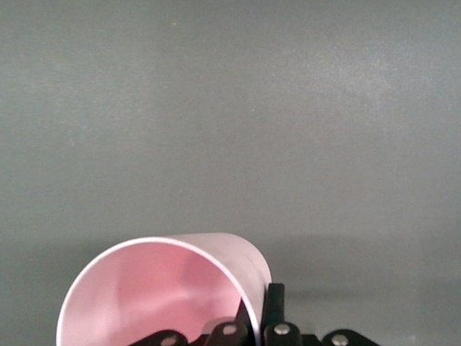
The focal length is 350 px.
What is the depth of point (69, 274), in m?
0.26
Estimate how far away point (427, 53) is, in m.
0.26
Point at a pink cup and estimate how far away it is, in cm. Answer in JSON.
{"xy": [148, 286], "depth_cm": 17.6}
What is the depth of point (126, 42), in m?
0.25
